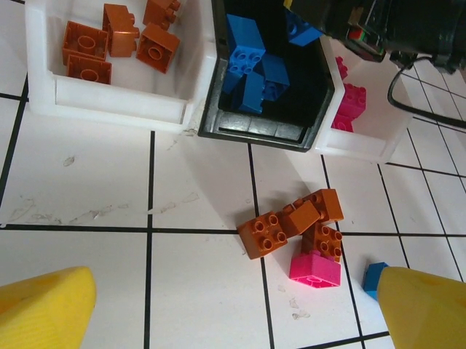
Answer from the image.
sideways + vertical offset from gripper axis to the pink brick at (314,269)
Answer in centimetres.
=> Move 6.7 cm right and 10.5 cm down.
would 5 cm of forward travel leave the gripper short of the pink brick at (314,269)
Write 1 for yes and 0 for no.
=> 1
